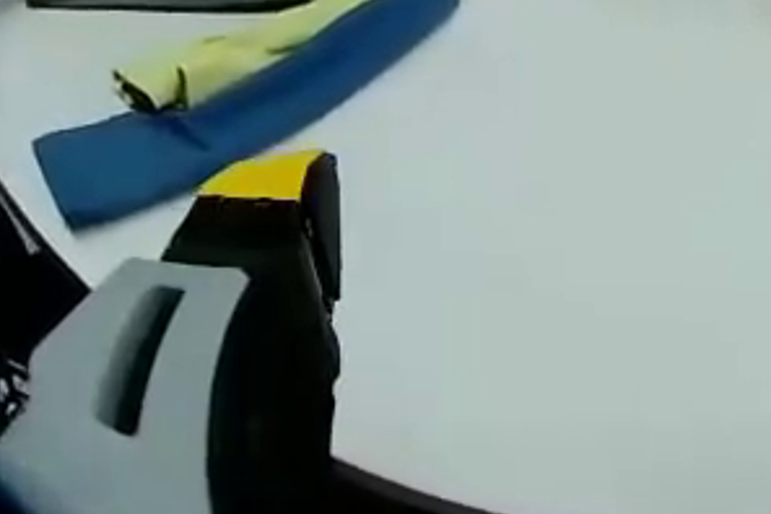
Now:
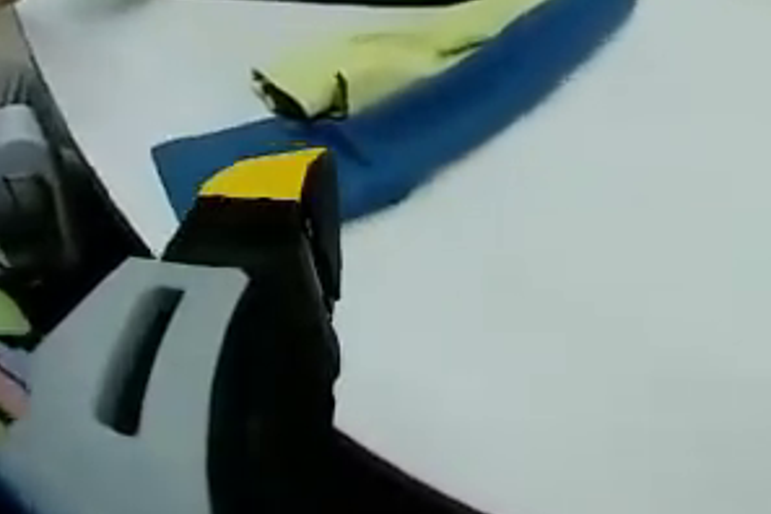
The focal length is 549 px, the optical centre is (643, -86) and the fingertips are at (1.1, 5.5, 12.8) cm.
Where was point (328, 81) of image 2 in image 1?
[171, 77]
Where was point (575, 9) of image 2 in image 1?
[395, 10]
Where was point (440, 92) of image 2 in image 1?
[265, 86]
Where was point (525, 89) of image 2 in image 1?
[341, 84]
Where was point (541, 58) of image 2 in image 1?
[360, 56]
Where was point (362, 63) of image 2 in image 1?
[200, 61]
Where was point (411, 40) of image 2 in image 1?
[245, 40]
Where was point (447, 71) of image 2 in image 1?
[271, 67]
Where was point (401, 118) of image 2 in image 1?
[235, 109]
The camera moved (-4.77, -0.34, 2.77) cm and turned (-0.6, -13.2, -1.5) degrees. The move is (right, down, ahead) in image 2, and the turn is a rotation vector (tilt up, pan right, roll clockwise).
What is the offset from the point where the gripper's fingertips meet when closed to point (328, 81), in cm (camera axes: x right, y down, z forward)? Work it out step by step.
Same point in image 1: (171, 77)
Lens distortion: too large to triangulate
Estimated depth ≈ 23.2 cm
Right of the camera ≈ -15.7 cm
Down from the camera ≈ 8.4 cm
Offset = (right, down, depth) - fingertips = (-15.7, 8.4, 23.2) - (1.1, 5.5, 12.8) = (-16.8, 2.9, 10.4) cm
Would closing now pinch that exact spot? no
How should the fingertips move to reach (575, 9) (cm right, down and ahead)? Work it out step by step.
Same point in image 1: (395, 10)
Lens distortion: too large to triangulate
Estimated depth ≈ 37.7 cm
Right of the camera ≈ -4.8 cm
Down from the camera ≈ 6.6 cm
Offset = (right, down, depth) - fingertips = (-4.8, 6.6, 37.7) - (1.1, 5.5, 12.8) = (-5.9, 1.1, 24.9) cm
Would closing now pinch that exact spot? no
